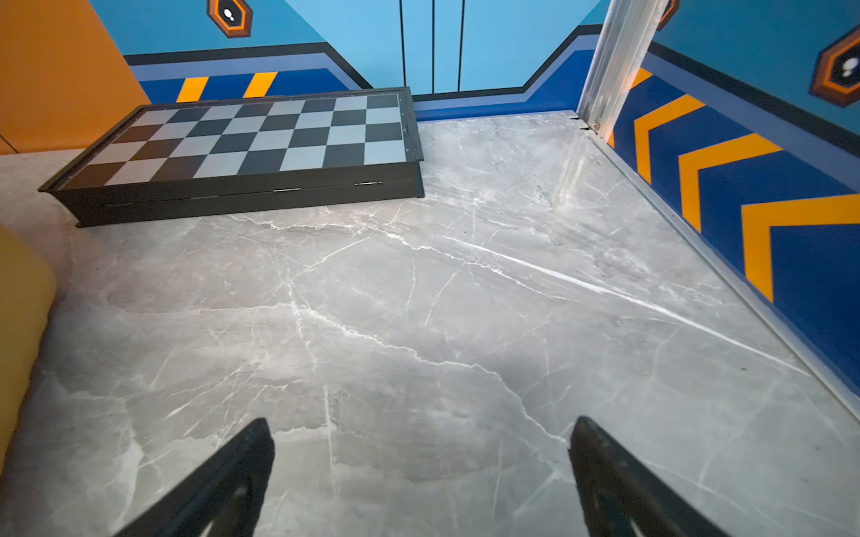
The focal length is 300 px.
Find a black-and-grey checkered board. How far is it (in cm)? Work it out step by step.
Pixel: (219, 140)
Edges: (101, 149), (401, 126)
Apparent span = √((401 - 101)² + (149 - 126)²) = 301 px
Actual span ≈ 28.8 cm
Distance = focal length · actual span / apparent span = 300 · 28.8 / 301 = 28.7 cm
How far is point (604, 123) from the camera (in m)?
0.424
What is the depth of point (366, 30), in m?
0.356
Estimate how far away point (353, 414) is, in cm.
16.7
